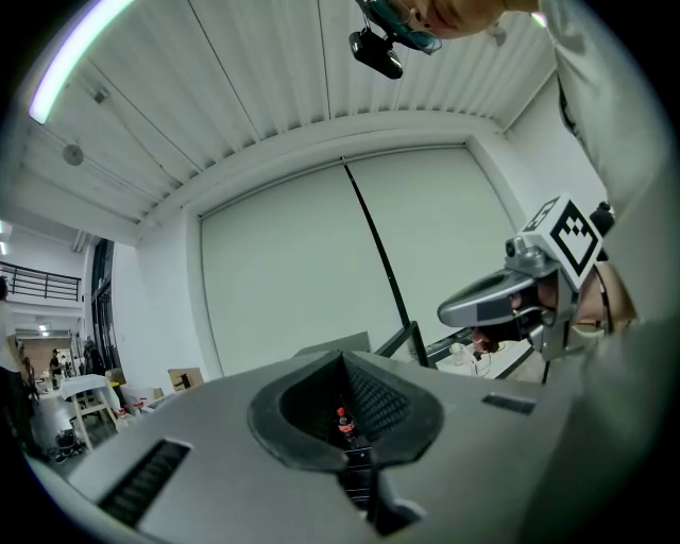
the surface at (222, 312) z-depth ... 1.34 metres
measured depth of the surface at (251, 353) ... 1.27 metres
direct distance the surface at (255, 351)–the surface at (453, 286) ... 1.90 metres
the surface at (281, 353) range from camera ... 1.27 metres
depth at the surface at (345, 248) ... 1.41 metres
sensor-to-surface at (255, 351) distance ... 1.27 metres
